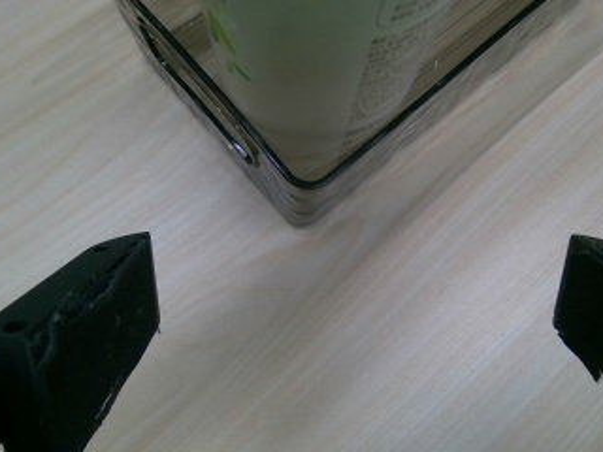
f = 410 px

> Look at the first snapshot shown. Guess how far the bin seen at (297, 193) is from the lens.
16.1 centimeters
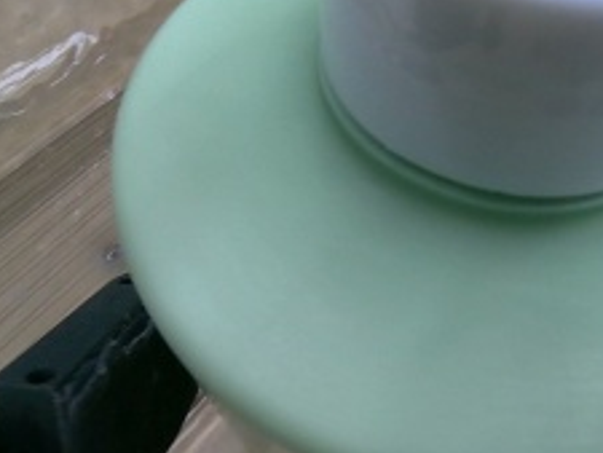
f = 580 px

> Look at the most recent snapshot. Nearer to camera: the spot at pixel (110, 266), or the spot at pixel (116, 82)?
The spot at pixel (110, 266)
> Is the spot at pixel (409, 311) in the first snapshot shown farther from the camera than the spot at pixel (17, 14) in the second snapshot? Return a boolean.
False
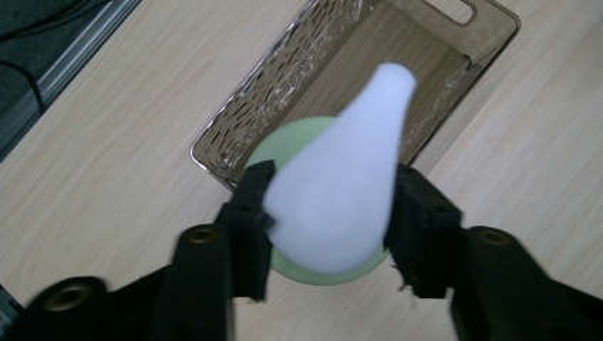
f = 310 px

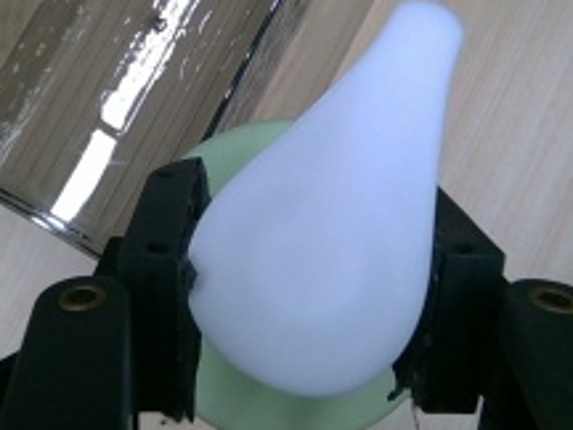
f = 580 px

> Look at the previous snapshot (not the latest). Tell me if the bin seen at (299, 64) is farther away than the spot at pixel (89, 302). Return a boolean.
True
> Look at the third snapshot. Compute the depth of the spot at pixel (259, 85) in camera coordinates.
28.9 centimeters
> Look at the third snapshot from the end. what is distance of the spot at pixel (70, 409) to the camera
6.6 centimeters
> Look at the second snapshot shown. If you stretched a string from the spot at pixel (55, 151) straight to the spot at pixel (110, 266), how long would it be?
7.2 centimeters
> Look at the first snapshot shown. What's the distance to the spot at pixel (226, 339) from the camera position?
21.1 centimeters
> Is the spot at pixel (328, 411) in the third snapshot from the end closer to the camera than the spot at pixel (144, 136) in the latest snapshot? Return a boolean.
True
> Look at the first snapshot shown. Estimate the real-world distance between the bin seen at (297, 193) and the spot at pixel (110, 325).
9.8 centimeters
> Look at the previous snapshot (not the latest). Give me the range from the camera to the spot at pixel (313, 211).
8.8 centimeters
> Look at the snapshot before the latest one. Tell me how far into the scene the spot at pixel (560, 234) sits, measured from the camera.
30.8 centimeters
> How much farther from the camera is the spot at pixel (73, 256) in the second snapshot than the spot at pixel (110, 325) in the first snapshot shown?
19.5 centimeters
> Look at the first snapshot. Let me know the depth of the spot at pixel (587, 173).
23.8 centimeters
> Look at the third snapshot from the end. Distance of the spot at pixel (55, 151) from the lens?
29.8 centimeters
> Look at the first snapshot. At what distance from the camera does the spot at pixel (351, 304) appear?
21.7 centimeters
